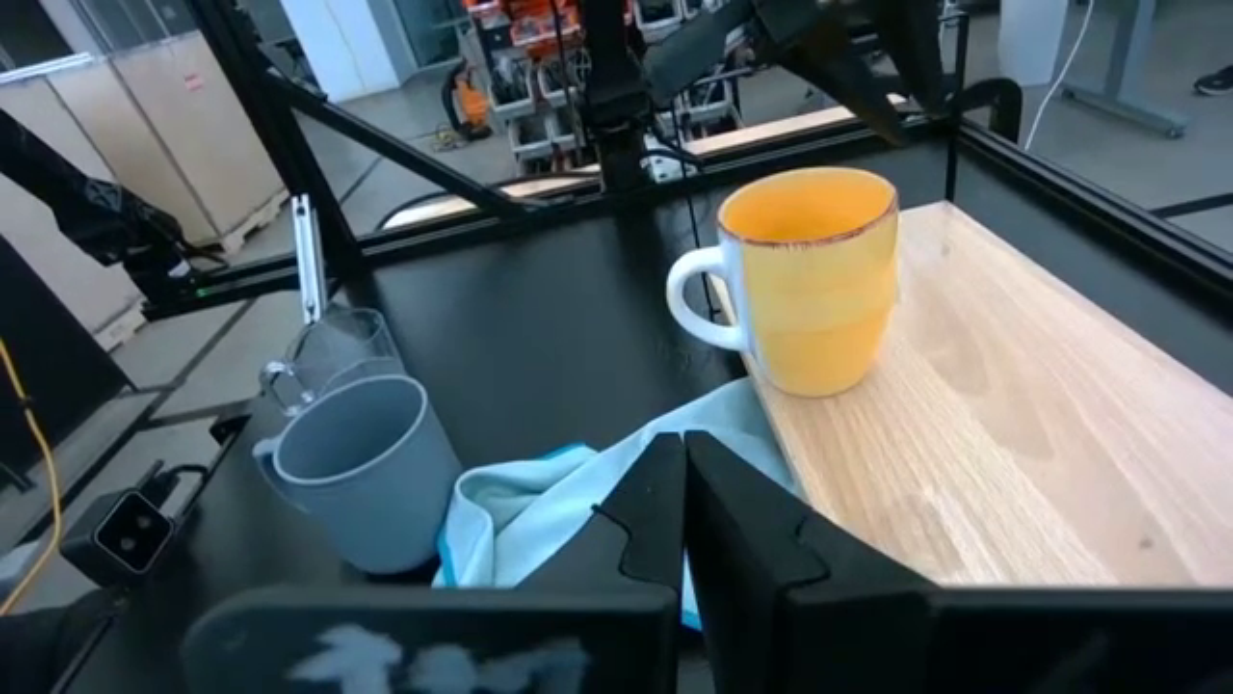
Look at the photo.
### how long the grey-blue mug @ [378, 482] in real life
A: 208 mm B: 112 mm
B

### Is the orange mug @ [802, 257] or is the light blue cloth the farther one from the camera?
A: the orange mug B: the light blue cloth
B

### Would a 45 mm slot accommodate the orange mug @ [802, 257] widthwise?
A: Yes B: No
B

### What's the 3D distance the orange mug @ [802, 257] to the white handle @ [700, 261]?
A: 59 mm B: 118 mm
A

### Checking: how far is the grey-blue mug @ [378, 482] from my camera right now?
A: 312 mm B: 763 mm C: 488 mm D: 1192 mm
A

